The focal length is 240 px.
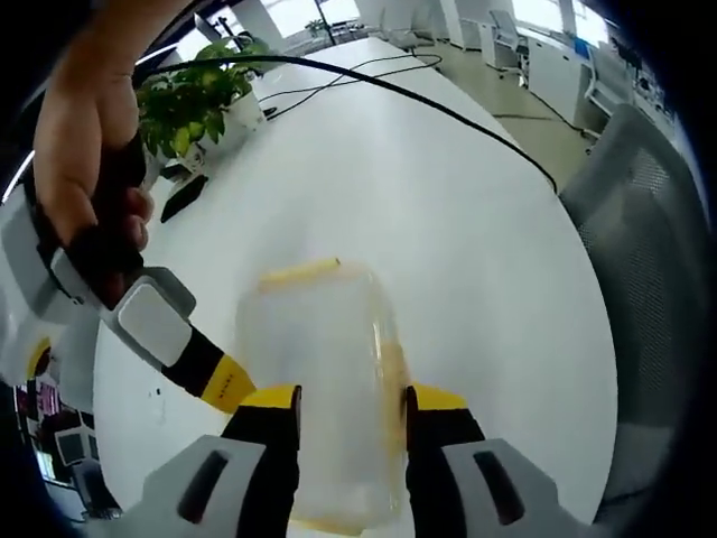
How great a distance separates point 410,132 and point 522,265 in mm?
250

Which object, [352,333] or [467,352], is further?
[352,333]

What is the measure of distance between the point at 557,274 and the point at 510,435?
5.95 inches

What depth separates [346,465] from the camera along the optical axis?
0.154 metres

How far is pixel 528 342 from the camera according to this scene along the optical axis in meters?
0.153

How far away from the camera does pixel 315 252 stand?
25.3 cm

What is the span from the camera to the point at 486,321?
173mm

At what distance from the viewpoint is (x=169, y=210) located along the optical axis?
458 millimetres

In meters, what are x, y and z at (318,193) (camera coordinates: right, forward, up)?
(-0.047, 0.294, 0.110)

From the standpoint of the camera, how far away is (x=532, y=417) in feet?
0.411

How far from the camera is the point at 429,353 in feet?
0.582

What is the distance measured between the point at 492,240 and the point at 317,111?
0.461 m

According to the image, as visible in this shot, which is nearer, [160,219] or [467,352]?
[467,352]

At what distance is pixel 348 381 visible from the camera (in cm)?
18.6

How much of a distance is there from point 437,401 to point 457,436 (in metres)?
0.026

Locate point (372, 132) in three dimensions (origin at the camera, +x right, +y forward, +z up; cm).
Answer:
(2.8, 32.6, 23.1)

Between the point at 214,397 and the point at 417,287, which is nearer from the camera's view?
the point at 214,397
